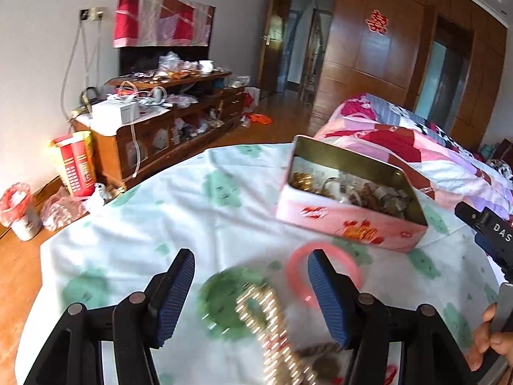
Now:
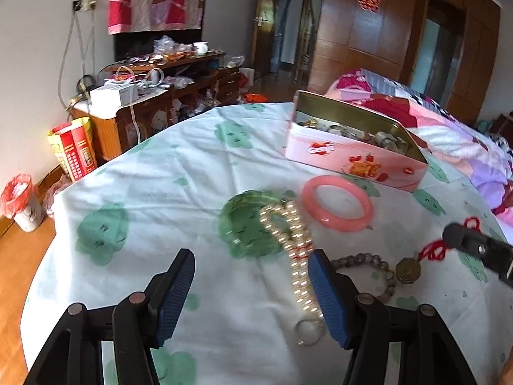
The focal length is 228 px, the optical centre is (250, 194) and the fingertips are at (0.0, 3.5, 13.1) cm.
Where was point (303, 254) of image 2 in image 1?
[275, 346]
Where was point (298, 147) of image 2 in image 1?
[290, 210]
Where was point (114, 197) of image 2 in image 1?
[97, 261]
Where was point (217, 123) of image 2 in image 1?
[207, 172]
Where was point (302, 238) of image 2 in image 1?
[277, 330]
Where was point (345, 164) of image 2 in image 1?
[339, 228]
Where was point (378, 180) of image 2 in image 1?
[373, 243]
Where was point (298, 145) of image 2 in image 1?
[289, 208]
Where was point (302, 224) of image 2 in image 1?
[279, 316]
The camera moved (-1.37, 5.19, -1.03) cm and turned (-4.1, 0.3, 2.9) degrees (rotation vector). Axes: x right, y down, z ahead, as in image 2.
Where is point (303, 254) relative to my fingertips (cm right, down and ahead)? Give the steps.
Match in image 1: (275, 346)
Lens distortion: too large to triangulate
Estimated depth ≈ 14.5 cm
Right of the camera ≈ 3.5 cm
Down from the camera ≈ 4.0 cm
From the fingertips = (right, down, depth) - fingertips = (3.5, 4.0, 14.5) - (0.0, 3.5, 13.1) = (3.5, 0.5, 1.4) cm
Between the fingers? maybe
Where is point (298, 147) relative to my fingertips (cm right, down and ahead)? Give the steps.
Match in image 1: (290, 210)
Lens distortion: small
With the camera's turn undone = (290, 210) rotated by (4.1, -0.3, -2.9) degrees = (289, 192)
Shift in y = 192 - 147 = 45 px
Pixels from centre = 192 - 194 = -2 px
Depth = (focal length × move down - pixels from centre × move ahead) / shift = (228 × 5.19 - (-2) × (-1.03)) / 45 = (1183.32 - 2.06) / 45 = 1181.26 / 45 = 26.3 cm
Right of the camera ≈ 5.8 cm
Down from the camera ≈ -5.6 cm
From the fingertips = (right, down, depth) - fingertips = (5.8, -5.6, 26.3) - (0.0, 3.5, 13.1) = (5.8, -9.1, 13.2) cm
Between the fingers? no
